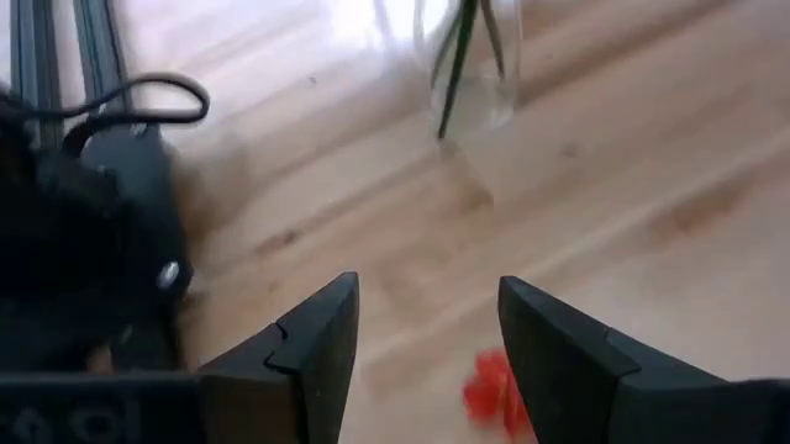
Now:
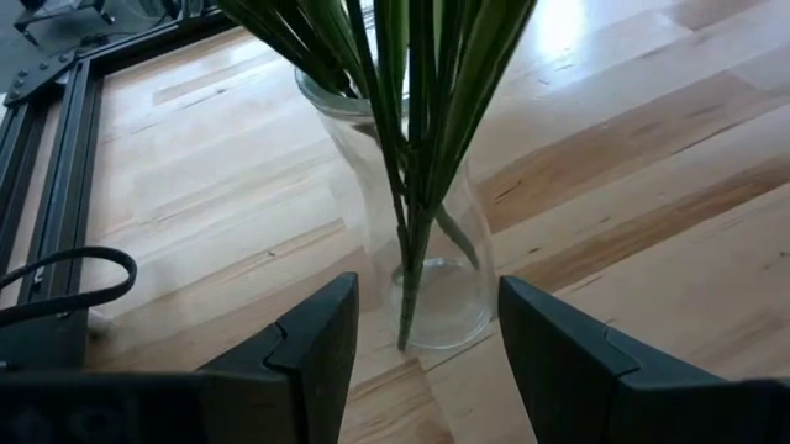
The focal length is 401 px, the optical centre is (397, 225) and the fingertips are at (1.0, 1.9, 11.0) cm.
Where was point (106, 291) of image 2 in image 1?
[175, 114]
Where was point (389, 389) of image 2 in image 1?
[432, 167]
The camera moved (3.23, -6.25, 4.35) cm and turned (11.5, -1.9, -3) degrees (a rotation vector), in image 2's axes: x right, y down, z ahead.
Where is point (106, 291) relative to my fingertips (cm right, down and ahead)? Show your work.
Same point in image 1: (175, 114)
Lens distortion: small
With the camera's turn undone = (175, 114) rotated by (-11.5, 1.9, 3) degrees = (203, 188)
Shift in y = 188 - 291 = -103 px
Pixels from centre = 188 - 225 = -37 px
Depth = (focal length * move down - pixels from centre * move ahead) / shift = (401 * (-6.25) - (-37) * 4.35) / (-103) = (-2506.25 - (-160.95)) / (-103) = -2345.3 / (-103) = 22.8 cm
Right of the camera: about -16.8 cm
Down from the camera: about 3.8 cm
Offset = (right, down, depth) - fingertips = (-16.8, 3.8, 22.8) - (1.0, 1.9, 11.0) = (-17.8, 1.9, 11.8) cm
Between the fingers? no
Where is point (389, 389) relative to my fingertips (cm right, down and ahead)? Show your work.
Same point in image 1: (432, 167)
Lens distortion: small
With the camera's turn undone = (432, 167) rotated by (-11.5, 1.9, 3) degrees = (446, 250)
Shift in y = 250 - 389 = -139 px
Pixels from centre = 250 - 225 = 25 px
Depth = (focal length * move down - pixels from centre * move ahead) / shift = (401 * (-6.25) - 25 * 4.35) / (-139) = (-2506.25 - 108.75) / (-139) = -2615 / (-139) = 18.8 cm
Right of the camera = (x - centre x) * depth / focal length = (389 - 397) * 18.8 / 401 = -0.4 cm
Down from the camera = (y - centre y) * depth / focal length = (389 - 225) * 18.8 / 401 = 7.7 cm
Offset = (right, down, depth) - fingertips = (-0.4, 7.7, 18.8) - (1.0, 1.9, 11.0) = (-1.4, 5.8, 7.8) cm
Between the fingers? no
